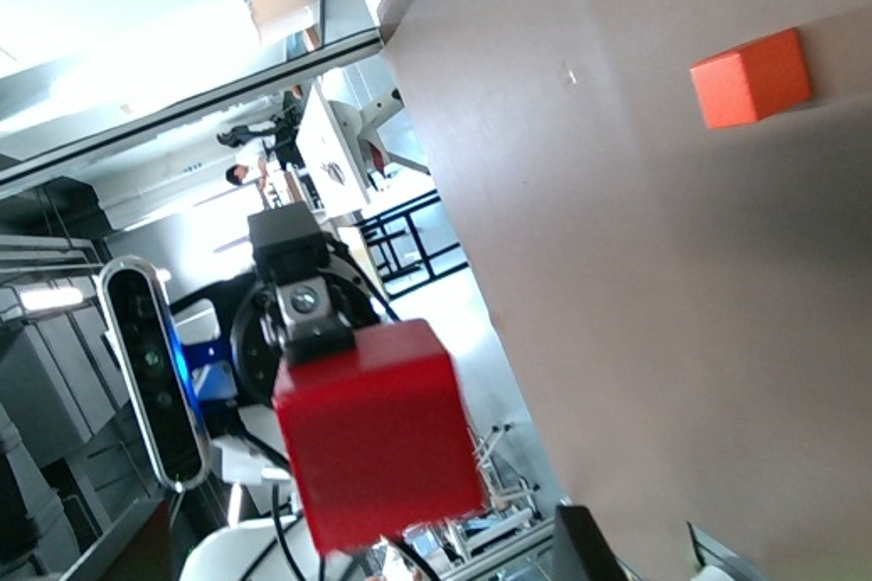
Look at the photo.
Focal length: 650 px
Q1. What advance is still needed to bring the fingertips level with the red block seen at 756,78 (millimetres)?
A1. 278 millimetres

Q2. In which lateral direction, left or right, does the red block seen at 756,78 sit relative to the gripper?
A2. Right

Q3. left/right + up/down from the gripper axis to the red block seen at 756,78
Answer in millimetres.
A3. Right 239 millimetres; up 162 millimetres

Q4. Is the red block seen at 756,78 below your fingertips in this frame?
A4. No

